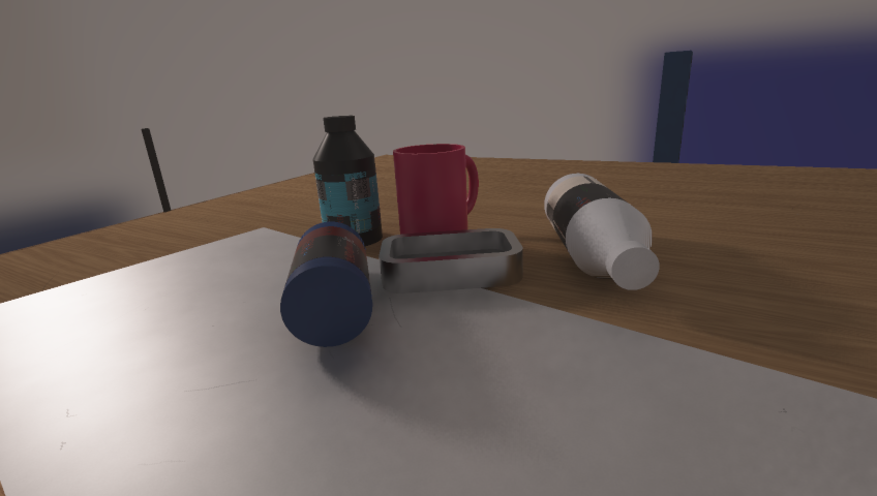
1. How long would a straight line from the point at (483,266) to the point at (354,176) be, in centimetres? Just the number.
16.7
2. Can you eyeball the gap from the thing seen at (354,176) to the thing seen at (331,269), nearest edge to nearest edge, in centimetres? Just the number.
5.0
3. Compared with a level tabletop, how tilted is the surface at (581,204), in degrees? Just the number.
35
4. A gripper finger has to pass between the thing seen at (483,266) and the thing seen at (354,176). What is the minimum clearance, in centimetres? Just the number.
6.3
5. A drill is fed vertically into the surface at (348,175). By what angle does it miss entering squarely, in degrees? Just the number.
89
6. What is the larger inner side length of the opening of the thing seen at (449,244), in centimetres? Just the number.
9.6
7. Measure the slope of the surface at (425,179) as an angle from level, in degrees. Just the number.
90
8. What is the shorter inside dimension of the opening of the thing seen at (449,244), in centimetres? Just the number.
5.3
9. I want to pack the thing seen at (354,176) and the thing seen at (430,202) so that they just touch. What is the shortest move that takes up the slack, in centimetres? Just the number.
3.0
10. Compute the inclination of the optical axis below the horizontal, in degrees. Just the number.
20
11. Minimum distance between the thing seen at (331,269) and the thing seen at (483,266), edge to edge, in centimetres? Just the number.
0.9
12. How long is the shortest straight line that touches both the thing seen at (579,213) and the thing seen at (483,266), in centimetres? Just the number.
3.5
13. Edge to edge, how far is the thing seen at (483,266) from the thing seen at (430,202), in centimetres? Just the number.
0.5
